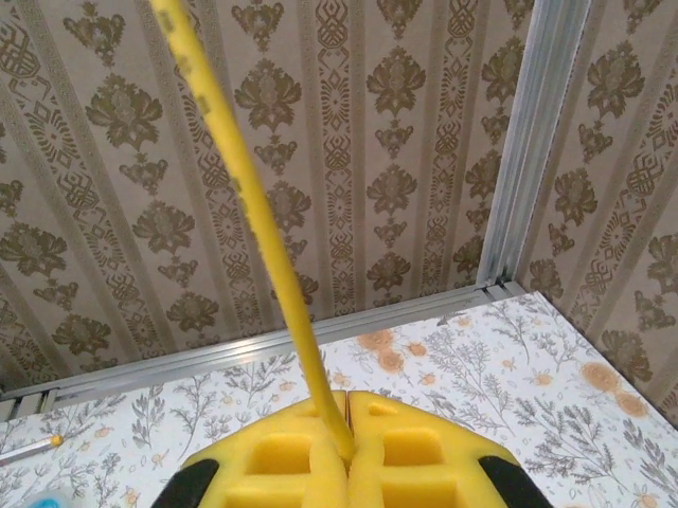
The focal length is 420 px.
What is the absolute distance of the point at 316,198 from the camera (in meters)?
0.515

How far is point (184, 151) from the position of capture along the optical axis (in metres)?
0.439

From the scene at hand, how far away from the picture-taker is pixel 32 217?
0.434 m

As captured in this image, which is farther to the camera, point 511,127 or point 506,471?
point 511,127

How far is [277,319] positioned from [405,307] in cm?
19.2

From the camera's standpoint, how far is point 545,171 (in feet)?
1.769

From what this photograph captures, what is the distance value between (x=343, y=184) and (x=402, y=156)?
0.080 meters

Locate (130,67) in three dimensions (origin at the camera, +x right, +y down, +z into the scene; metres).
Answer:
(-0.196, -0.174, 0.381)

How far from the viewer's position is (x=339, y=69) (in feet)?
1.420

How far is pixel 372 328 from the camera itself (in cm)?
56.7

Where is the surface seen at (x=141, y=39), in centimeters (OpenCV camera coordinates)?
(-18.2, -19.4, 37.0)

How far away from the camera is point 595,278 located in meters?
0.494

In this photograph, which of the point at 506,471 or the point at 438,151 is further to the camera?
the point at 438,151

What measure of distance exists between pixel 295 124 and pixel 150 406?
35.9 cm

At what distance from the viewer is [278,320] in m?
0.614

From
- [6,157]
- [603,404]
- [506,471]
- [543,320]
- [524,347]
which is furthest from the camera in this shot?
[543,320]

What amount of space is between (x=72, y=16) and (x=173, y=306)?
1.111 feet
